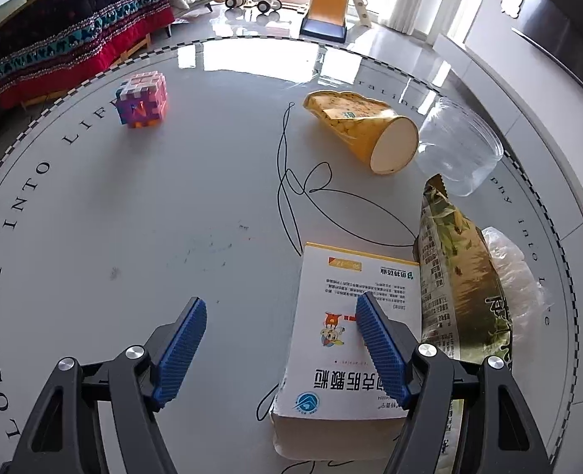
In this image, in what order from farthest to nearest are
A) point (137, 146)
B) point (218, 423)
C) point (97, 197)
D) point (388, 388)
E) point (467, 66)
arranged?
1. point (467, 66)
2. point (137, 146)
3. point (97, 197)
4. point (218, 423)
5. point (388, 388)

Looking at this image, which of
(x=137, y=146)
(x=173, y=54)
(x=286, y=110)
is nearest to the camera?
(x=137, y=146)

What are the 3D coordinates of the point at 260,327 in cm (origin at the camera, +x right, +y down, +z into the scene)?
(-1.6, 4.7, 12.8)

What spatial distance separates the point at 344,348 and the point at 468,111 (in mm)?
231

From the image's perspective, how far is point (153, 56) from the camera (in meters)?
0.27

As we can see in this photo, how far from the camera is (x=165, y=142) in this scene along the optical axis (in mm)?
180

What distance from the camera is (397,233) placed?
0.17 metres

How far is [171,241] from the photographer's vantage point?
0.465 feet

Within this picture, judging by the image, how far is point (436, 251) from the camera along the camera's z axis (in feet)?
0.41

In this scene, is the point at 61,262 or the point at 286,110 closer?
the point at 61,262

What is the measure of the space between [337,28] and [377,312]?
91.81 inches

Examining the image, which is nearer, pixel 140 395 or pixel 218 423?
pixel 140 395

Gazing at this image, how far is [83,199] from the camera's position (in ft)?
0.47

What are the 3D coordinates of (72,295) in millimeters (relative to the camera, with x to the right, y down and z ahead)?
(-133, 37, 112)

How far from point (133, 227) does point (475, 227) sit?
0.658ft

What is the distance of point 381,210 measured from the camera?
180 mm

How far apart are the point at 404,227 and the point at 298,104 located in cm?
15.2

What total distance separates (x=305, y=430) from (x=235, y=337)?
0.195ft

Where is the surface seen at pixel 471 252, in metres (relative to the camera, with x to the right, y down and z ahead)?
(0.091, 0.008, 0.107)

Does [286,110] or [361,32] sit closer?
[286,110]

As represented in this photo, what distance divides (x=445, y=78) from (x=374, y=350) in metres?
2.50

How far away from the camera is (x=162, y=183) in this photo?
161 millimetres

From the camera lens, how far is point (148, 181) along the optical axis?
0.526ft
